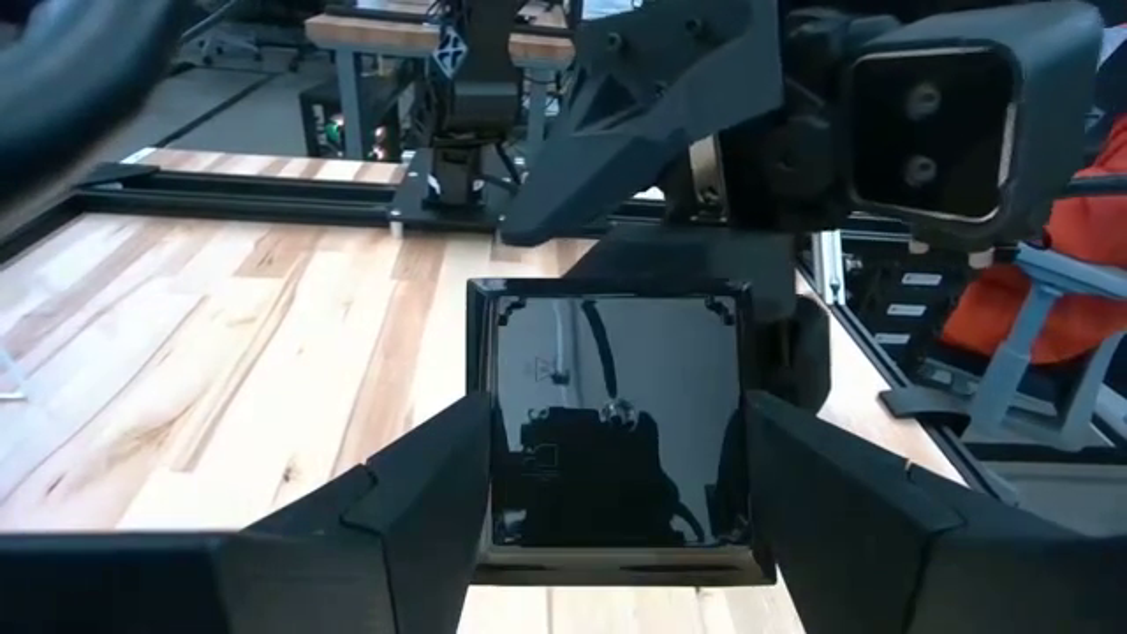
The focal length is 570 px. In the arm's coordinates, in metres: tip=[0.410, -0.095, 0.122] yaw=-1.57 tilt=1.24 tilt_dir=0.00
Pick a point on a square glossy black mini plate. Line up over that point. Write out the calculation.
Square glossy black mini plate: at (615, 423)
Where the gripper would land: (619, 422)
Gap right in the image ≈ -0.001 m
Gap up in the image ≈ -0.005 m
Image right, in the arm's axes = (cos(yaw), sin(yaw)) = (cos(-1.57), sin(-1.57)) = (0.001, -1.000)
Image up, in the arm's axes = (-sin(yaw), cos(yaw)) = (1.000, 0.001)
Move = gap right × image right + gap up × image up = -0.001 × (0.001, -1.000) + (-0.005) × (1.000, 0.001) = (-0.005, 0.001) m
New position = tip + move = (0.410, -0.095) + (-0.005, 0.001) = (0.405, -0.094) m
Length of the move = √((-0.005)² + 0.001²) = 0.005 m
Lined up before moving (within 0.02 m)? 0.005 < 0.02, so yes
